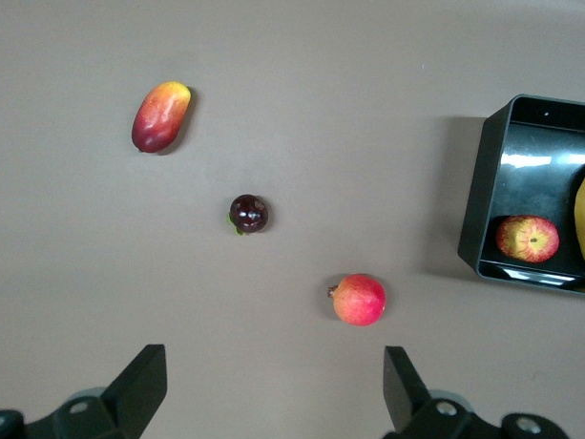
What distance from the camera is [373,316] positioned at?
54.2 centimetres

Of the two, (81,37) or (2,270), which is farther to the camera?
(2,270)

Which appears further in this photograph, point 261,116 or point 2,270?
point 2,270

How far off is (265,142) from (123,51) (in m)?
0.28

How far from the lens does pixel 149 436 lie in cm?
66.3

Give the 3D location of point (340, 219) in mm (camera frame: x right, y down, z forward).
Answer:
(77, -1, 598)

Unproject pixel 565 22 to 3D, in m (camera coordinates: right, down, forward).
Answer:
(0.402, -0.290, 0.540)

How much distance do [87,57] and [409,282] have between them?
25.50 inches

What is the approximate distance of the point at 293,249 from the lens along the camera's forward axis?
24.00 inches

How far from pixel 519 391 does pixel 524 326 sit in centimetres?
11.0

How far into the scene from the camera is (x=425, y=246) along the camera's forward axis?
588 millimetres

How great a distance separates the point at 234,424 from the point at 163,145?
0.49m

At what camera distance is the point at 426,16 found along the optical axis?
55.9cm

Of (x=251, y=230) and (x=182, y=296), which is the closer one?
(x=251, y=230)

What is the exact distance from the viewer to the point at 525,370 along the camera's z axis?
588 millimetres

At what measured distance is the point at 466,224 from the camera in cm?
56.1

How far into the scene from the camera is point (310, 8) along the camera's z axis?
574 millimetres

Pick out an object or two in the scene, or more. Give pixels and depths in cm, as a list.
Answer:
- red-and-yellow mango (161,116): 56.1 cm
- pink-red round fruit (359,300): 53.9 cm
- red apple (526,240): 50.9 cm
- dark round fruit (248,213): 56.0 cm
